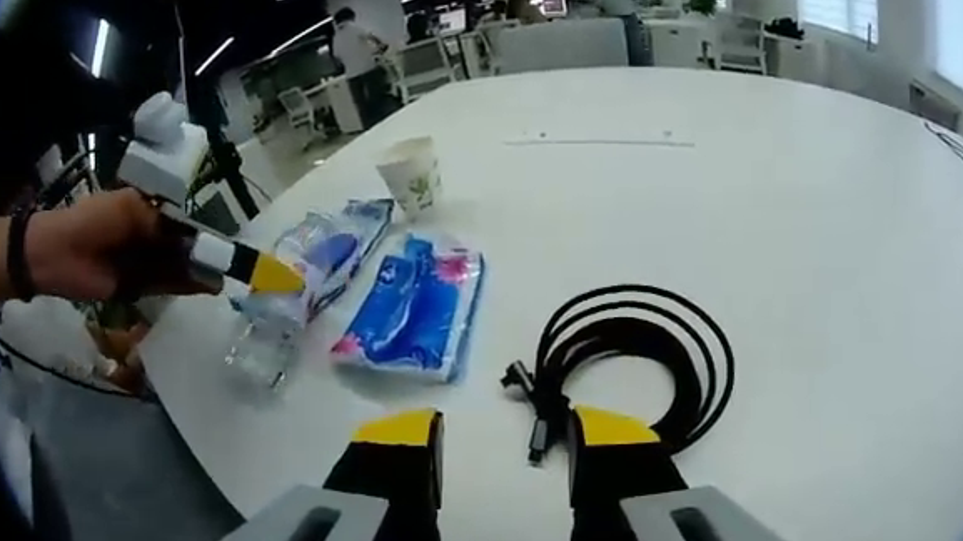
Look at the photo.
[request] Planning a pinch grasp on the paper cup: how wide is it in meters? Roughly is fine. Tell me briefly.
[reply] Roughly 0.06 meters.
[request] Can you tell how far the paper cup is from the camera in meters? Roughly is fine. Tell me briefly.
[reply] Maybe 0.36 meters.
